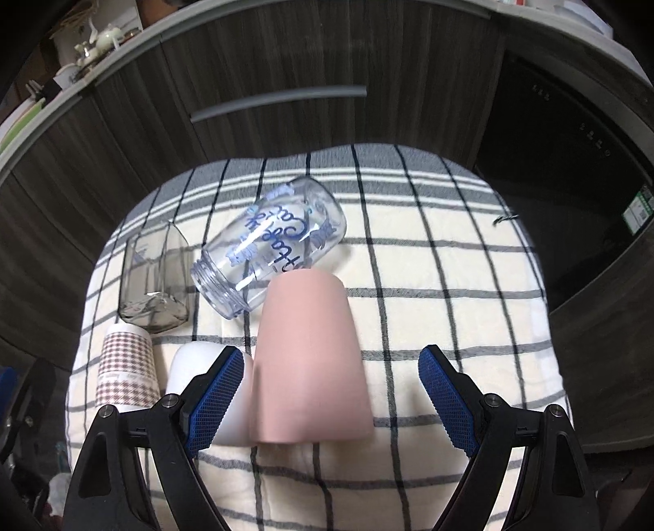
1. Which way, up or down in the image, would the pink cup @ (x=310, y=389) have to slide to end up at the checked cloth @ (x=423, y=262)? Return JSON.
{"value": "up"}
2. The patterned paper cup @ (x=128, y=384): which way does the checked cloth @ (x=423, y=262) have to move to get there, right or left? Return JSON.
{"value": "left"}
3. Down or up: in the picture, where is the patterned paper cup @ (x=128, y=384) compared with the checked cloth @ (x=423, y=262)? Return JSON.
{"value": "down"}
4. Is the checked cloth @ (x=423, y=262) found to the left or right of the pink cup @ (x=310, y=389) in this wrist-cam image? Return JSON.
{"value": "right"}
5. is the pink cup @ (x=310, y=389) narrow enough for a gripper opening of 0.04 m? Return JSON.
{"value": false}
